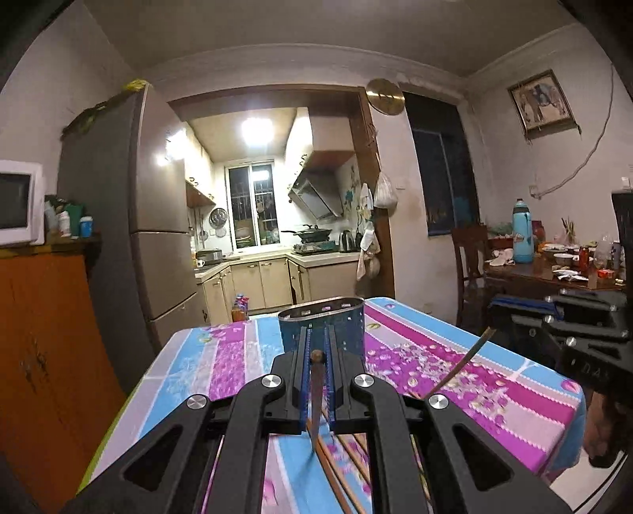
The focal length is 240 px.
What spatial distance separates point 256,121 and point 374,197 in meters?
1.682

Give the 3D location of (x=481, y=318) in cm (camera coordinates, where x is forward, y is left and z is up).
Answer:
(154.7, -128.7, -38.2)

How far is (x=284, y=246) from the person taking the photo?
3.722 metres

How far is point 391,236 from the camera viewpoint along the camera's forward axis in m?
1.634

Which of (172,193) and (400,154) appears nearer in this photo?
(172,193)

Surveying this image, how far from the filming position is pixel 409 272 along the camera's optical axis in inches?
67.03

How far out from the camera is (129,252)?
72.9 centimetres

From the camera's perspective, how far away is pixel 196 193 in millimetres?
2434

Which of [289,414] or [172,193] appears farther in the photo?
[172,193]

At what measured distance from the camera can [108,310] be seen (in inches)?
28.78

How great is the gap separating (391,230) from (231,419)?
169.6 cm

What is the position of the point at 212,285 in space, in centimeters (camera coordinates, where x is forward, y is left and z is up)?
(194.3, 87.2, -13.6)

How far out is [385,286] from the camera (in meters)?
1.753

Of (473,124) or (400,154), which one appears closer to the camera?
(400,154)

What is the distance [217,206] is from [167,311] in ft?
9.171

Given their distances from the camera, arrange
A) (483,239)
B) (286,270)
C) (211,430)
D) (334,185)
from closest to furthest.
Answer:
(211,430)
(483,239)
(334,185)
(286,270)

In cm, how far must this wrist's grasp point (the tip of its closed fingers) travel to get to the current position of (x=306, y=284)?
183.9

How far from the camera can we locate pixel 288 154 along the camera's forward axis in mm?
2963

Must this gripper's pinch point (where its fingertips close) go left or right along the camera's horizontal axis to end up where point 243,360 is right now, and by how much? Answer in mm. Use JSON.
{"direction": "left", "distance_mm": 161}

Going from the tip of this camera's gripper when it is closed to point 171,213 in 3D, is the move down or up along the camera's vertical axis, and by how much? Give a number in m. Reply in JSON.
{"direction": "up", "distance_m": 0.309}

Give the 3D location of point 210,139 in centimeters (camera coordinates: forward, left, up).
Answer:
(243.3, 126.2, 156.1)

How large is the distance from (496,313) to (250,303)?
326.4 cm

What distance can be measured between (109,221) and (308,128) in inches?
64.62

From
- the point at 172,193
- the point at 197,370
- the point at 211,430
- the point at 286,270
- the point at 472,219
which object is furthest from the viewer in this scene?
the point at 286,270

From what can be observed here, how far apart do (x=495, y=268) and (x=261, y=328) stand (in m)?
1.127

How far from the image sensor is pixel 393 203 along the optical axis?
5.176 feet

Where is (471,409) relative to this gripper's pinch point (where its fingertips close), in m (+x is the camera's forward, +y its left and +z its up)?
(0.123, -0.226, -0.168)
